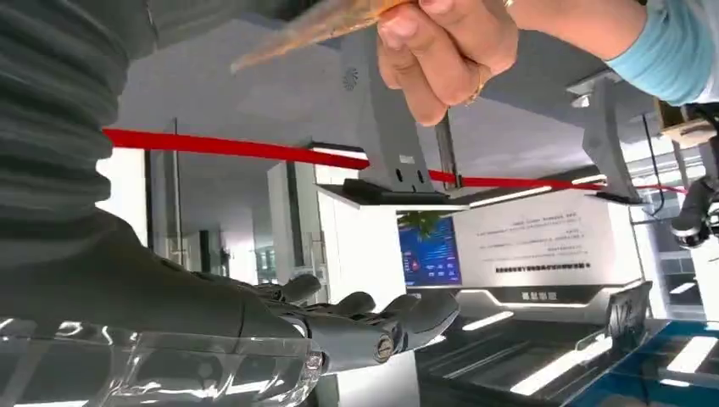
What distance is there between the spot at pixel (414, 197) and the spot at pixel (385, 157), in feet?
0.6 feet.
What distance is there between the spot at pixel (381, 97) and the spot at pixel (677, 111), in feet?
5.2 feet.
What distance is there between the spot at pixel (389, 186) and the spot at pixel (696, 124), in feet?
4.9 feet.
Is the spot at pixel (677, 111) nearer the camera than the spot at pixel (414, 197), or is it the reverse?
The spot at pixel (414, 197).
